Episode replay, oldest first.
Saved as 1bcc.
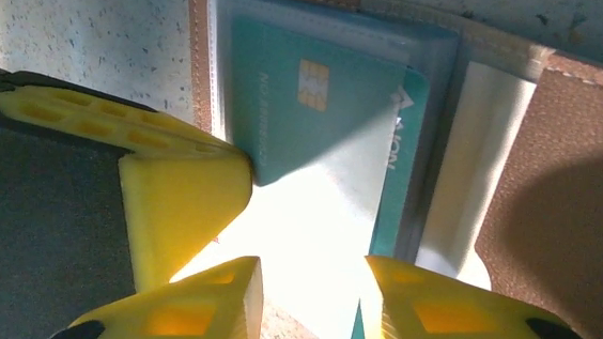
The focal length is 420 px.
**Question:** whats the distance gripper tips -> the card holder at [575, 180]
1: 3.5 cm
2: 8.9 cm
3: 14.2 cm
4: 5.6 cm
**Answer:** 4

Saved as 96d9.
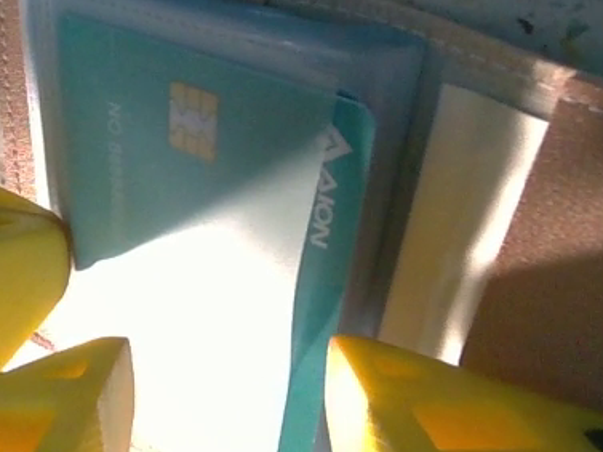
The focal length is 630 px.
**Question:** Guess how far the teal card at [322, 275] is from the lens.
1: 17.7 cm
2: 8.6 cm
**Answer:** 2

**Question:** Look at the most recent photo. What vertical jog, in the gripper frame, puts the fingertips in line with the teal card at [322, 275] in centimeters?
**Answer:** 1.7 cm up

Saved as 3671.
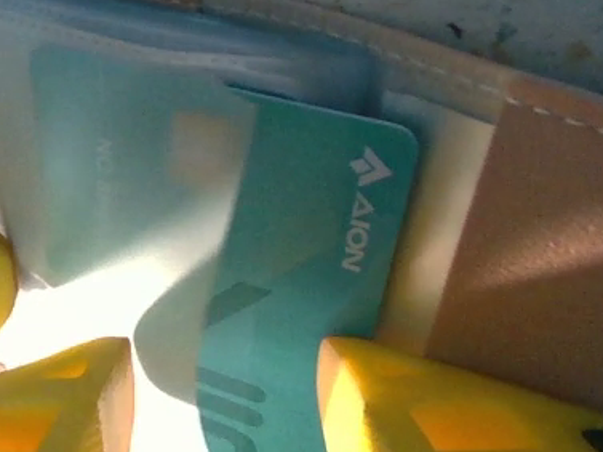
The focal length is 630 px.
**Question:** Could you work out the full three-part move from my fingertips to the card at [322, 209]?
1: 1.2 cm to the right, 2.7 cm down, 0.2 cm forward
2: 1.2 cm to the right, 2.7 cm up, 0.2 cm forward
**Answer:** 2

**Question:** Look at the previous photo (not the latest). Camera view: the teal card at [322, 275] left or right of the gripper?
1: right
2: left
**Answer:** 1

